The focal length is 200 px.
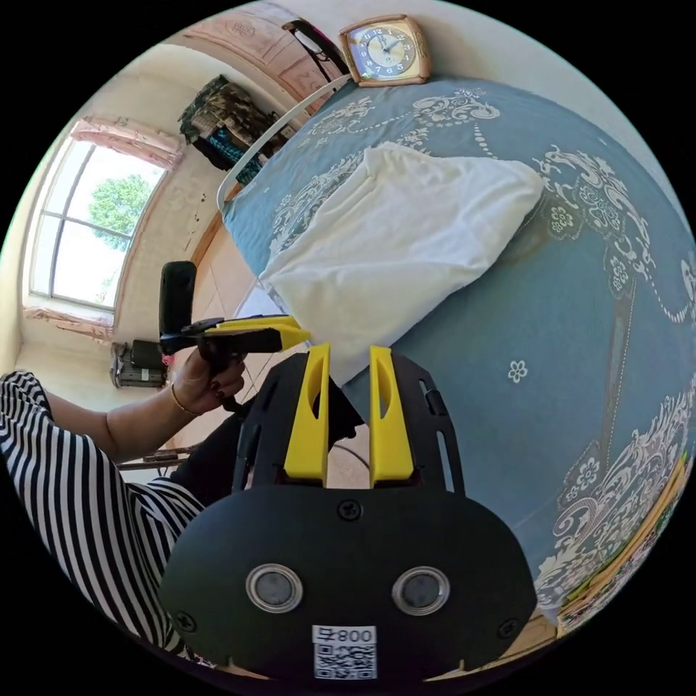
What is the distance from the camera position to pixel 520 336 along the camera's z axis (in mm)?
206

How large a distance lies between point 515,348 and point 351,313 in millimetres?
223

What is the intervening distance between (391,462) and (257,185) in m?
0.952

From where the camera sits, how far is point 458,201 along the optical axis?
23.0 cm

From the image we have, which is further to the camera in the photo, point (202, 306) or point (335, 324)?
point (202, 306)

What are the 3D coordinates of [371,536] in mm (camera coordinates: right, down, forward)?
(5, 45, 38)

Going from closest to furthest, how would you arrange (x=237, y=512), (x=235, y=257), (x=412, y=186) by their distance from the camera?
(x=237, y=512) → (x=412, y=186) → (x=235, y=257)

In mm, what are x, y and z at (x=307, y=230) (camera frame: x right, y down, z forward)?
(-76, -224, 323)

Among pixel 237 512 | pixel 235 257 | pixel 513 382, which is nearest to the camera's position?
pixel 237 512

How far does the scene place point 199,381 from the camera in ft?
0.776

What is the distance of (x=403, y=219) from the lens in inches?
10.73

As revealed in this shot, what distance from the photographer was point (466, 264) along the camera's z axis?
0.726ft

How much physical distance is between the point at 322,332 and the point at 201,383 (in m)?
0.188

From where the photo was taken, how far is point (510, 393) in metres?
0.206

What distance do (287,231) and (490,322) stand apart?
48.1 centimetres

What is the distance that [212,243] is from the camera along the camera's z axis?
2.337 metres

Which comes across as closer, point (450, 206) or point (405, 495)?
point (405, 495)

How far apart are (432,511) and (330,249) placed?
0.355m

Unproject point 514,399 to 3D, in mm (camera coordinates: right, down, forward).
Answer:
(207, 56, 202)

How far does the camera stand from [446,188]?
241mm

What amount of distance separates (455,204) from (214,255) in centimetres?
300.3

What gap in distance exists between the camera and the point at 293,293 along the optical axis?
29.7 cm

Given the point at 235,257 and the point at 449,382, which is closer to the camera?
the point at 449,382
